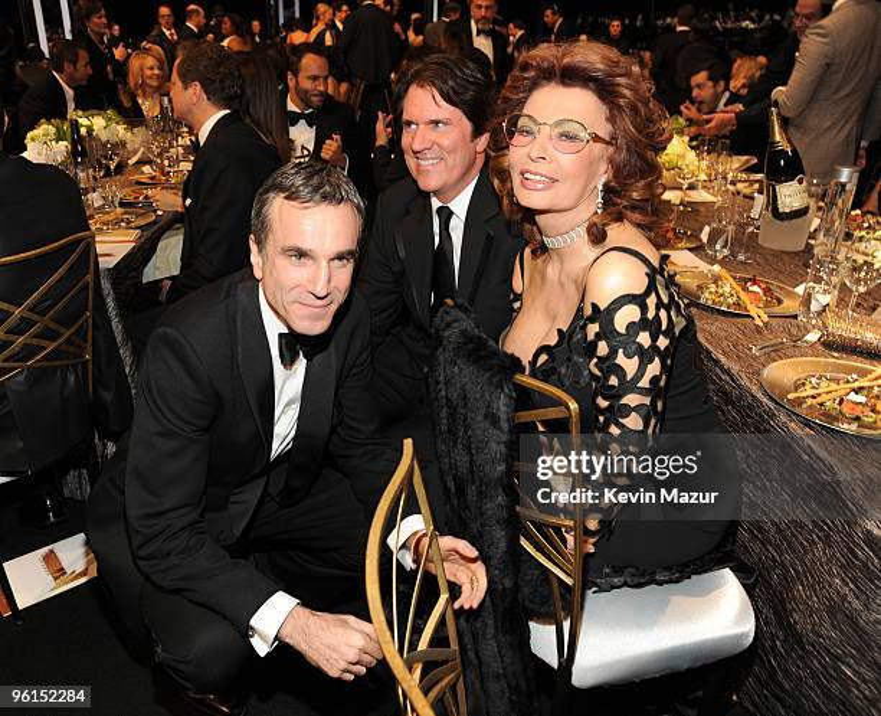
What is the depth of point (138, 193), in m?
3.777
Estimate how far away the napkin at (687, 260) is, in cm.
273.2
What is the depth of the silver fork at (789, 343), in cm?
203.3
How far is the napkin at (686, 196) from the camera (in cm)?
376.6
